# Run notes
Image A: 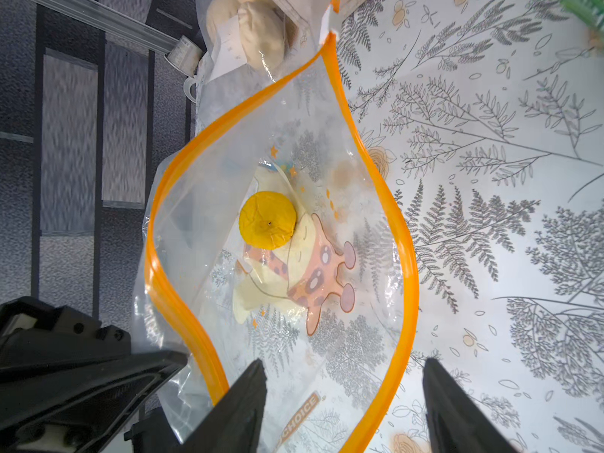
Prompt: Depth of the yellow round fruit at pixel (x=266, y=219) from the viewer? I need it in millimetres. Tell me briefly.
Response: Maybe 304 millimeters.

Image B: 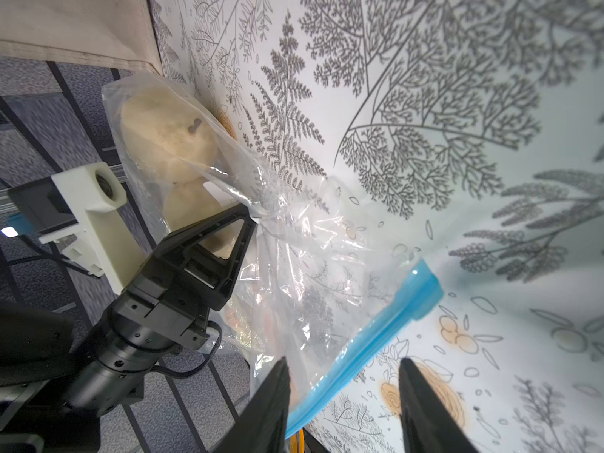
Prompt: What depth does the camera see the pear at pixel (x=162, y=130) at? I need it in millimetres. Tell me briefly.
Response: Roughly 203 millimeters.

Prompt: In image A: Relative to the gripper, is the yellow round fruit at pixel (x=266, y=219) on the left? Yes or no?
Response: Yes

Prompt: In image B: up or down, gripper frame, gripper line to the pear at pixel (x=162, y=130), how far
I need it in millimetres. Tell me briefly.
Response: 63 millimeters up in the tool frame.

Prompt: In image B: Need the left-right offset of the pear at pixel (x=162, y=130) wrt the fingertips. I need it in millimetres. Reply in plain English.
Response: 145 millimeters to the left to line up with the pear at pixel (x=162, y=130).

